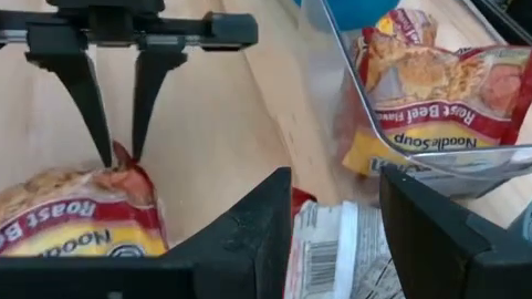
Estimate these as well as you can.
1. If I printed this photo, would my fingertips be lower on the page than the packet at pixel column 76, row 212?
No
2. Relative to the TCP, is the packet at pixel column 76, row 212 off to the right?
No
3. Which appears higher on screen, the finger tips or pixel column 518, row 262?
The finger tips
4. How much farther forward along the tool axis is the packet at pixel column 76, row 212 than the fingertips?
5.9 cm
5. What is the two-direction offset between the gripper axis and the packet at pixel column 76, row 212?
Left: 12.9 cm, down: 5.3 cm
